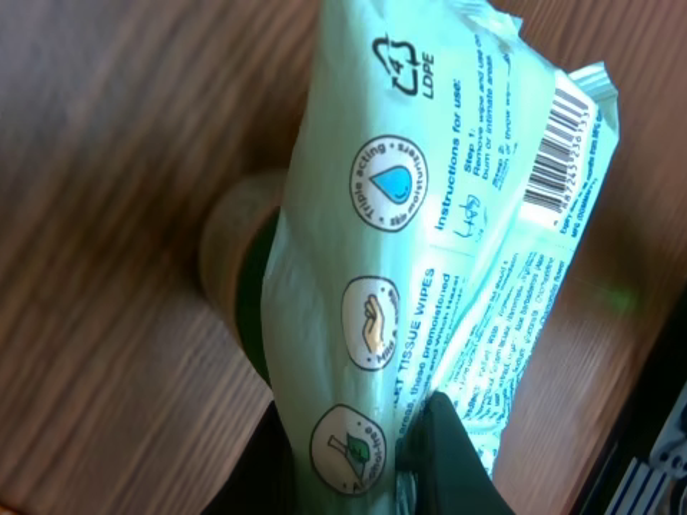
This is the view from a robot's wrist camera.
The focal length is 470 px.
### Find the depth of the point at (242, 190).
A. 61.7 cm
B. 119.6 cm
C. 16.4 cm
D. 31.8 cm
C. 16.4 cm

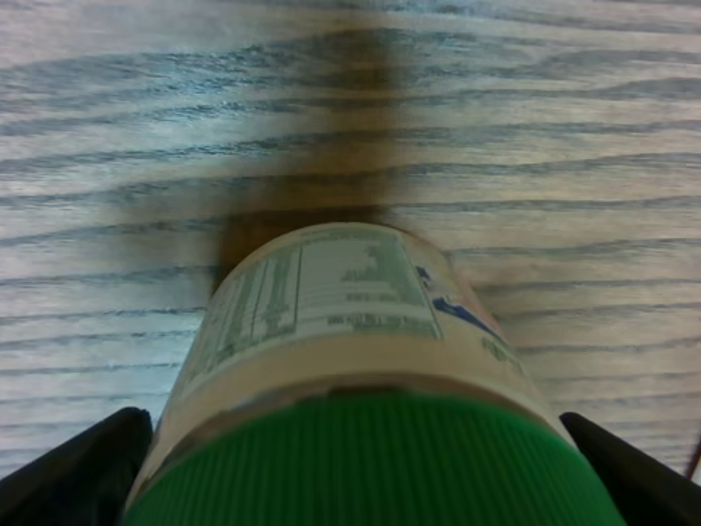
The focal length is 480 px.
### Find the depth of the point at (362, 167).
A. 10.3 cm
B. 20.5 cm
A. 10.3 cm

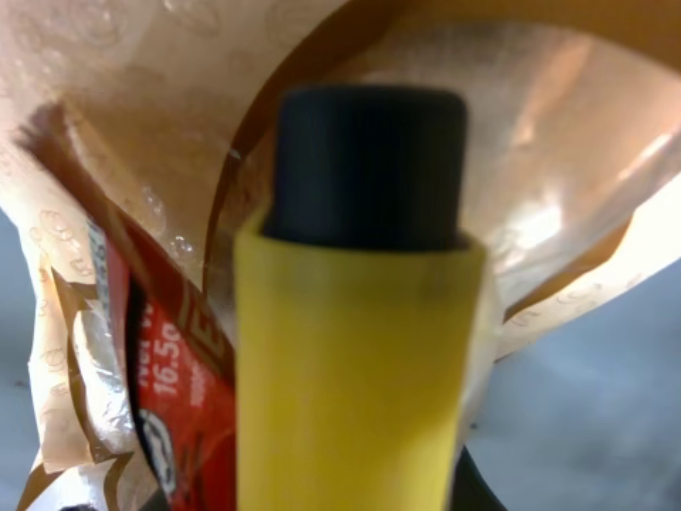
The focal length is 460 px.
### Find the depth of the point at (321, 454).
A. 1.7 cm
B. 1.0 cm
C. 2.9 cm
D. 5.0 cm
D. 5.0 cm

